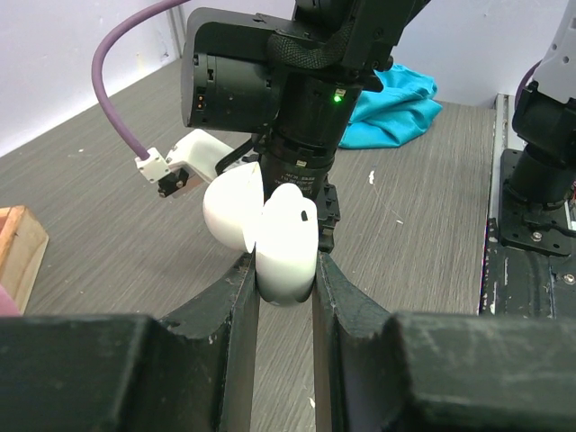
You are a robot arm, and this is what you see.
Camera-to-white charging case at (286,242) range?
0.110 meters.

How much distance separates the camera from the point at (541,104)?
0.356 meters.

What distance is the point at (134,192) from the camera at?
0.481 meters.

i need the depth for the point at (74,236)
0.422 meters.

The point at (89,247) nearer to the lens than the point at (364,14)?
No.

